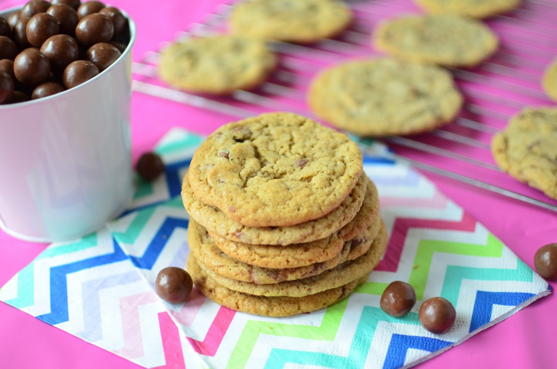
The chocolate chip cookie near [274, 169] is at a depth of 33 cm.
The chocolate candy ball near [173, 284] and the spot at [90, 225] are 7 cm apart.
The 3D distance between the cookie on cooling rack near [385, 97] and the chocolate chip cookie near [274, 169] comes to 14 cm.
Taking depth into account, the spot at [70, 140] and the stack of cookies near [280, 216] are 10 cm apart.
